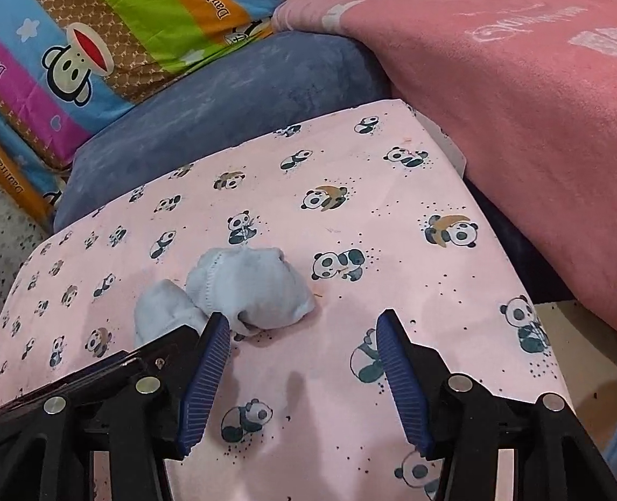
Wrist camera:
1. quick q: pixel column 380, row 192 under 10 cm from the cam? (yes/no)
no
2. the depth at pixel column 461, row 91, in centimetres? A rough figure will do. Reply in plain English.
In this image, the depth of pixel column 461, row 91 is roughly 36 cm.
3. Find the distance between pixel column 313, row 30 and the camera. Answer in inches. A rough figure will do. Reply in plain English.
Measured from the camera, pixel column 313, row 30 is 26 in away.
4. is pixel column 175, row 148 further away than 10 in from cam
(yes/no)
yes
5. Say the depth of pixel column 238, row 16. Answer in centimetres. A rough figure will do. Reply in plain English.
Pixel column 238, row 16 lies at roughly 74 cm from the camera.
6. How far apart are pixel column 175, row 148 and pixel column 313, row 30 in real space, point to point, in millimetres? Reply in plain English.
The distance of pixel column 175, row 148 from pixel column 313, row 30 is about 440 mm.
